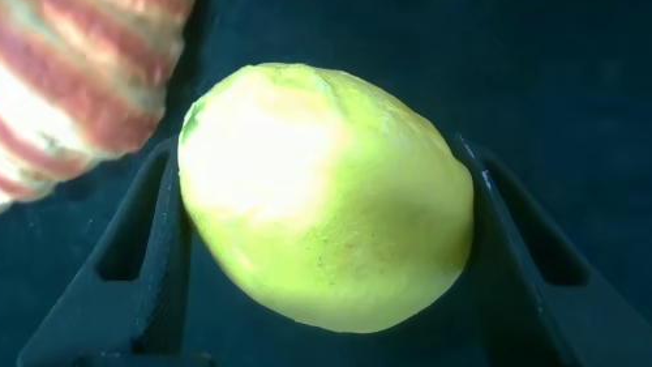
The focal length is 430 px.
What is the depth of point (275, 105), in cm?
9.2
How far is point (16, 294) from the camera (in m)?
0.231
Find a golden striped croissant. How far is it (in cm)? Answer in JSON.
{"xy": [69, 46], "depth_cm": 14.8}
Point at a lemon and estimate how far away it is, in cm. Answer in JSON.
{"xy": [327, 191], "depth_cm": 8.6}
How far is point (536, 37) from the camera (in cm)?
18.5
